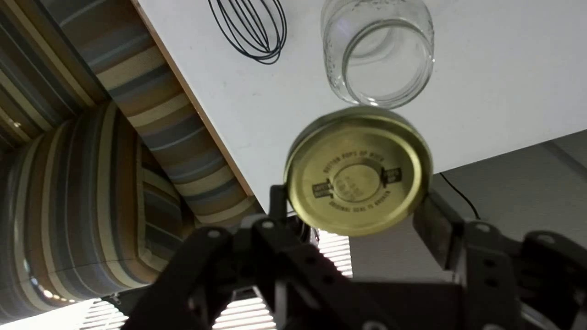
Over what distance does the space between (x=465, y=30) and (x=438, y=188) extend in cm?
58.4

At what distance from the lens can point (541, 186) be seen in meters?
0.79

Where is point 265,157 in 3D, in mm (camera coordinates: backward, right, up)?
(-472, -40, 13)

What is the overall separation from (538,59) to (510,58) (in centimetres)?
3.1

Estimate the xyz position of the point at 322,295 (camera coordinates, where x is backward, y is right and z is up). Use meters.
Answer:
(-0.081, 0.007, -0.031)

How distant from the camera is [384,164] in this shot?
0.15 m

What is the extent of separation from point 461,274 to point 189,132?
0.47m

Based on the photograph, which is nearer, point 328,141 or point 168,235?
point 328,141

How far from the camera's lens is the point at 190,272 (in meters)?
0.09

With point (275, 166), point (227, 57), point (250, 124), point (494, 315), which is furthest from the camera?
point (275, 166)

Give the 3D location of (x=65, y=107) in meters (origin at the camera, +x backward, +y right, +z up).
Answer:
(-0.713, -0.483, 0.126)

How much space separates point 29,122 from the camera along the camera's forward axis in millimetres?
739

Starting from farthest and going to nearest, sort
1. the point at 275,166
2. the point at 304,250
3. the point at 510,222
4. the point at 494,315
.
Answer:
the point at 510,222, the point at 275,166, the point at 304,250, the point at 494,315

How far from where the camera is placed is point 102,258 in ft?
1.69

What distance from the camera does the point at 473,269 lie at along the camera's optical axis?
9.2 centimetres

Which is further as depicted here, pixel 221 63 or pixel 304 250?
pixel 221 63

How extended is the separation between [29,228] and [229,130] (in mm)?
425

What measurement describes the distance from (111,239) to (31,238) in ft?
0.61

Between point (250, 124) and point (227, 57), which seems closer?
point (227, 57)

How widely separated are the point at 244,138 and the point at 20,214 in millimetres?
463

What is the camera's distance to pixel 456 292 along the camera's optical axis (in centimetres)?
9.2

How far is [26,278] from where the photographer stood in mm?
571

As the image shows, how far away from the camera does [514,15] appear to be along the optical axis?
0.36 metres
